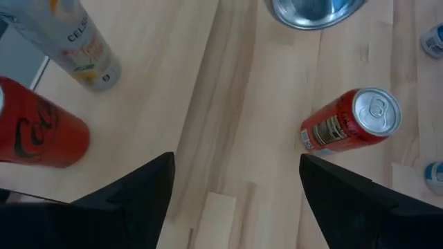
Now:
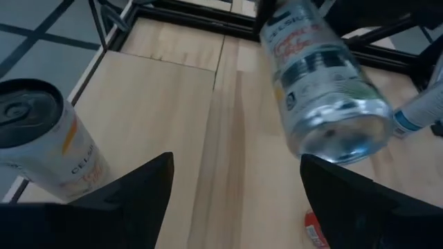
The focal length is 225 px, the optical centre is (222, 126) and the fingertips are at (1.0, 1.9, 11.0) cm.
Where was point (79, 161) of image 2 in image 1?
[73, 29]
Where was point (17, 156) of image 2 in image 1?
[9, 6]
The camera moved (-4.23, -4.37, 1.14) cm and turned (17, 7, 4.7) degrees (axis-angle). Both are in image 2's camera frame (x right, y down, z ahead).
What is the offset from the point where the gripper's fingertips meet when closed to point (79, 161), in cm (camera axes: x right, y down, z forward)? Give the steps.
Match in image 1: (73, 29)
Lens distortion: small
With the camera's turn undone = (73, 29) rotated by (-17, -7, -4.7) degrees = (38, 109)
Parallax in y = 109 - 161 = -52 px
Pixels from centre = 109 - 126 = -17 px
Depth = (focal length × move down - pixels from centre × move ahead) / parallax = (225 × (-4.37) - (-17) × 1.14) / (-52) = (-983.25 - (-19.38)) / (-52) = -963.87 / (-52) = 18.5 cm
Right of the camera ≈ -12.0 cm
Down from the camera ≈ 2.9 cm
Offset = (right, down, depth) - fingertips = (-12.0, 2.9, 18.5) - (1.0, 1.9, 11.0) = (-13.0, 1.0, 7.5) cm
If I closed now, would that point be between the fingertips? no
